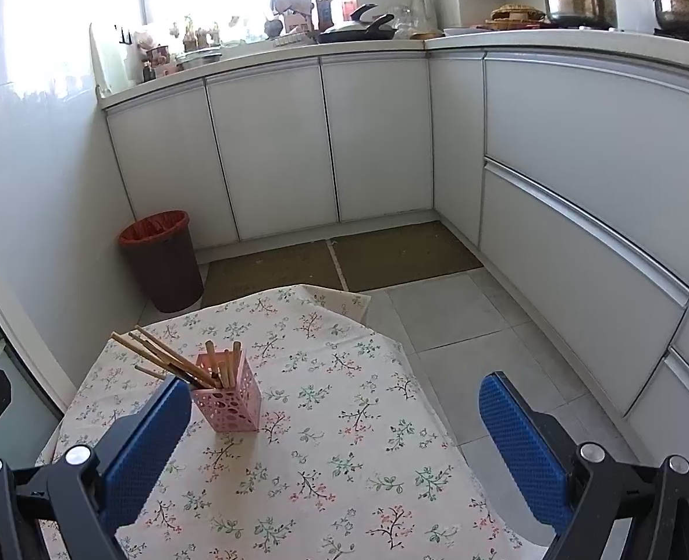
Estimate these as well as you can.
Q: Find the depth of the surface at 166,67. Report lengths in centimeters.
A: 131.3 centimeters
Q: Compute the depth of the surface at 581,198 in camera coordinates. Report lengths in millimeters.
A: 611 millimeters
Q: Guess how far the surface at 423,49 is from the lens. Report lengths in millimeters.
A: 1073 millimeters
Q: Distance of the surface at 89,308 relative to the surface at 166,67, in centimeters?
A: 119.1 centimeters
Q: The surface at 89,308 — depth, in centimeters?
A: 82.6 centimeters
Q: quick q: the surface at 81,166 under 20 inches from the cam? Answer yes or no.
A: no
